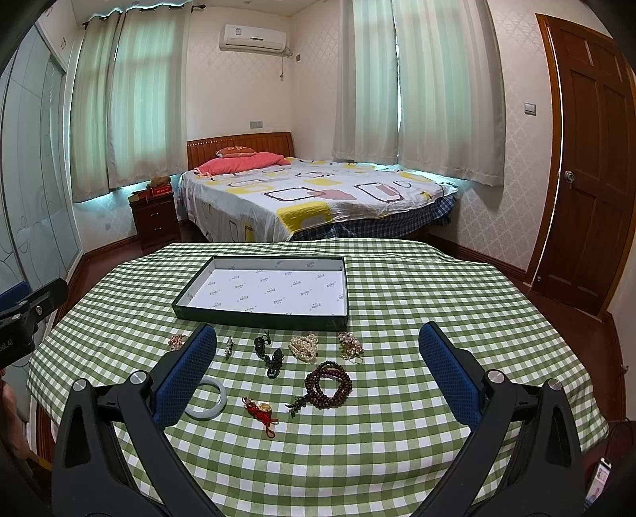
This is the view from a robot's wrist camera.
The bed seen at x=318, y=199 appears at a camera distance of 95 centimetres.
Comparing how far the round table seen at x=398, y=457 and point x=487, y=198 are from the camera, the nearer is the round table seen at x=398, y=457.
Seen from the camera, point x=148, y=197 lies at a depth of 182 centimetres.
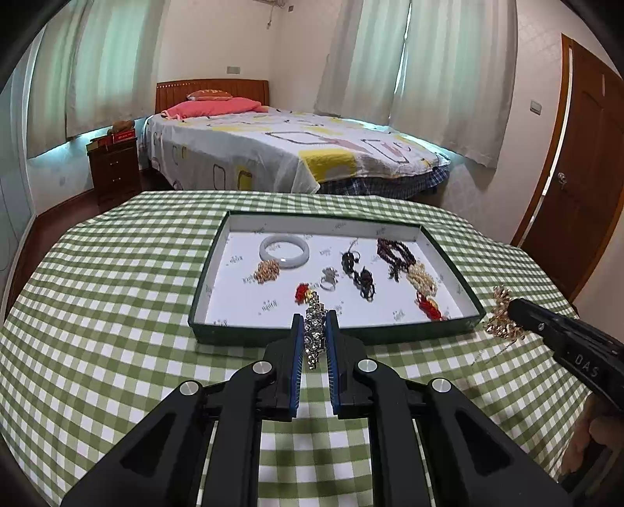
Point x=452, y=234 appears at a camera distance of 46 centimetres.
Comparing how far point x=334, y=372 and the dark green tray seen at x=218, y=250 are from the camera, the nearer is point x=334, y=372.
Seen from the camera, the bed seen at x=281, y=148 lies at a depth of 58 centimetres.
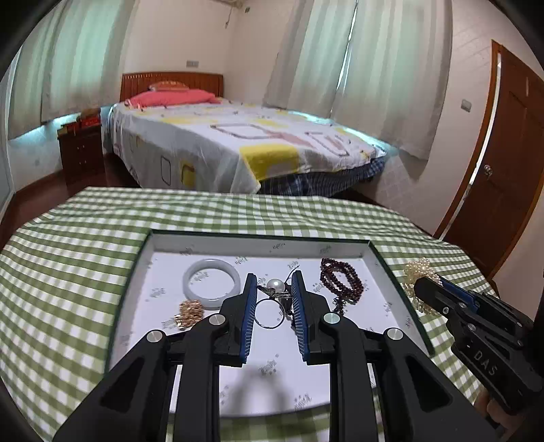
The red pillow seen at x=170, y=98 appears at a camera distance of 145 centimetres.
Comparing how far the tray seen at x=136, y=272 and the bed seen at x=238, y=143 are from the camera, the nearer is the tray.
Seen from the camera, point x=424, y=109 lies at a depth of 104 centimetres.
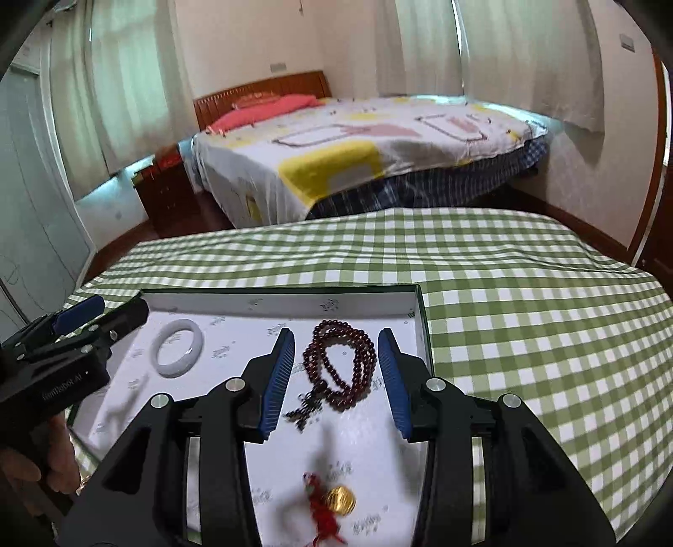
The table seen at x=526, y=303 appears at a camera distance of 20 centimetres.
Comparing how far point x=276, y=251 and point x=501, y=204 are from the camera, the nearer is point x=276, y=251.
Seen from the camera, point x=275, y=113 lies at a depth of 166 centimetres.
